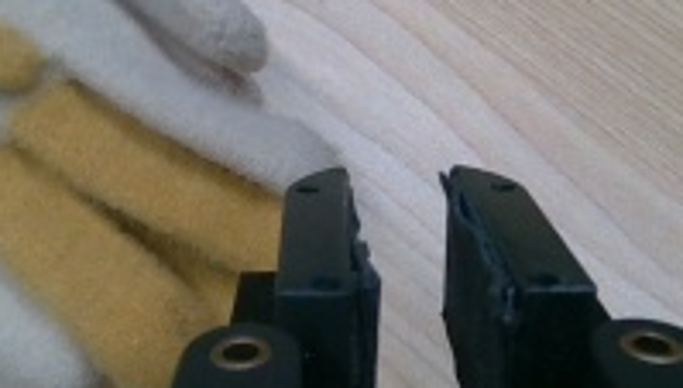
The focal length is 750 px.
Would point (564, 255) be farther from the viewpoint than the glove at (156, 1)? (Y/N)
N
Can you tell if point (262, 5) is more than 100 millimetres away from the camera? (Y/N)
Y
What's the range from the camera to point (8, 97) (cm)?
14.8
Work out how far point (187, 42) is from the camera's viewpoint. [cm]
16.3
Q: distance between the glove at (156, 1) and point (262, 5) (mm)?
46
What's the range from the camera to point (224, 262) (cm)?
15.2
